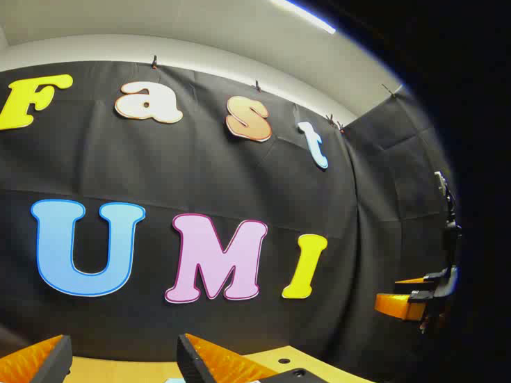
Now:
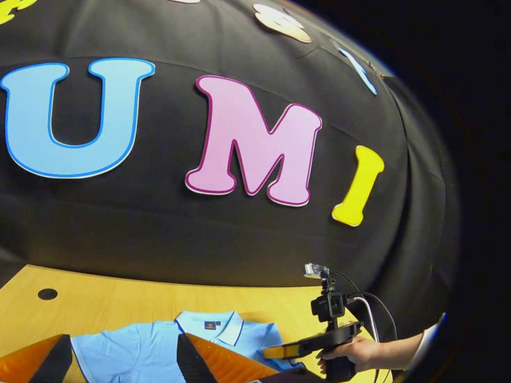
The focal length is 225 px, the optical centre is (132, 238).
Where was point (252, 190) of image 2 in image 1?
[212, 295]
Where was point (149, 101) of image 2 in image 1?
[140, 240]
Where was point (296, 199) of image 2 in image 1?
[247, 294]
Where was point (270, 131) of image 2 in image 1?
[224, 250]
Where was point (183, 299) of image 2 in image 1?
[168, 372]
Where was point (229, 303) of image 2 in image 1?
hidden
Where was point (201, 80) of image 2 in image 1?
[176, 220]
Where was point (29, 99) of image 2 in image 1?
[56, 233]
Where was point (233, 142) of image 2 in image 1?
[197, 265]
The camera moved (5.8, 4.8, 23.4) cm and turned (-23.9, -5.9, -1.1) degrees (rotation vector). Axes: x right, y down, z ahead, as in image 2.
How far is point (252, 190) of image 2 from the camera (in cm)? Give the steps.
Match in image 1: (212, 295)
Lens distortion: too large to triangulate
Estimated depth ≈ 44.3 cm
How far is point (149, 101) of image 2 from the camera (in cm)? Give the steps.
Match in image 1: (140, 240)
Lens distortion: too large to triangulate
Estimated depth ≈ 36.2 cm
